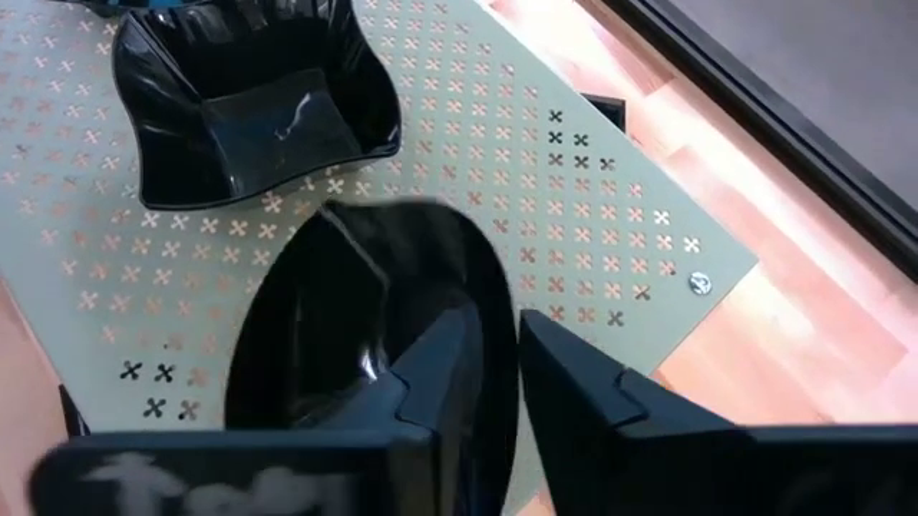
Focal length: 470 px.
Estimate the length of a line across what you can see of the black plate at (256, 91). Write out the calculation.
True size ≈ 8.6 cm
Opposite edges: (130, 118), (381, 63)
Size in the image = √((381 - 130)² + (118 - 63)²) = 257 px
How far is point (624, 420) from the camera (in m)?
0.062
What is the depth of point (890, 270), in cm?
36.3
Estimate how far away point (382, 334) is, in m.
0.148
